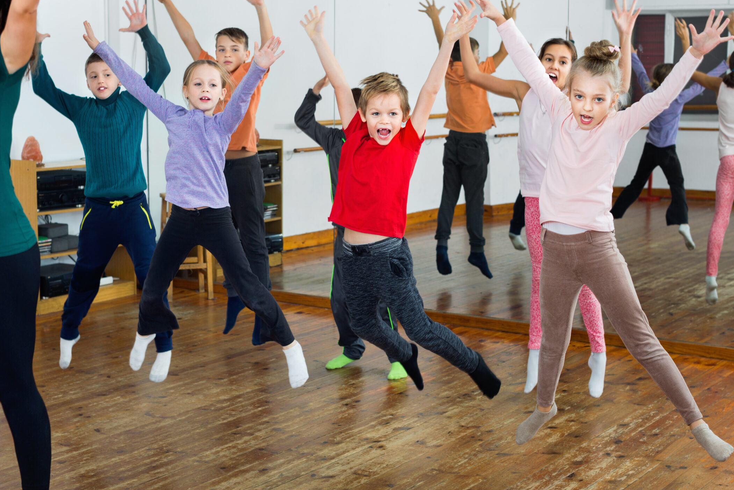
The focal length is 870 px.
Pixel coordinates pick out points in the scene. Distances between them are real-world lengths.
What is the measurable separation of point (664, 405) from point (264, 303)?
1.85 metres

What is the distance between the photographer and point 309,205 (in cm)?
664

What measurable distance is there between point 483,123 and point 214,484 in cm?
294

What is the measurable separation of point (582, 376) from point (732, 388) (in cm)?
69

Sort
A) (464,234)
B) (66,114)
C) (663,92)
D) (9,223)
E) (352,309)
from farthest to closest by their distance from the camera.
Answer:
1. (464,234)
2. (66,114)
3. (352,309)
4. (663,92)
5. (9,223)

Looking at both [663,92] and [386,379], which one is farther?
[386,379]

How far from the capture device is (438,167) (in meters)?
5.45

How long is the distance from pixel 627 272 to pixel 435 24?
2.76m

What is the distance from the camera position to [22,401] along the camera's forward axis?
7.57 feet

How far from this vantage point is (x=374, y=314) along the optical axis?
3.41m

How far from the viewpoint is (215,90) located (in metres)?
3.85

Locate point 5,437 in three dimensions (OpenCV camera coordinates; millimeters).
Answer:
(-1473, 785, 3535)

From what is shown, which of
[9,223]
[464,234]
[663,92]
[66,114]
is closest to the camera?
[9,223]

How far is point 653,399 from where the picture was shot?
404 cm

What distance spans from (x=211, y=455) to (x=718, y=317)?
3.10 metres

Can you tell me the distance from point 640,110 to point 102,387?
2807mm

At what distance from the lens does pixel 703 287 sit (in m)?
5.05

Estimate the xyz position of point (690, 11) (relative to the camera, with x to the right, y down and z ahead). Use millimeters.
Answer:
(1668, -1204, 4517)

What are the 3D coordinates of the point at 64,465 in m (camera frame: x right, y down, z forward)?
(-1.13, 0.82, 3.25)

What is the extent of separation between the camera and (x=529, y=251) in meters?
4.32

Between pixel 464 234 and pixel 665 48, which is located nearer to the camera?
pixel 665 48

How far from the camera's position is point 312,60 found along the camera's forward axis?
6.37m

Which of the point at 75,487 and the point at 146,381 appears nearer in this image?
the point at 75,487
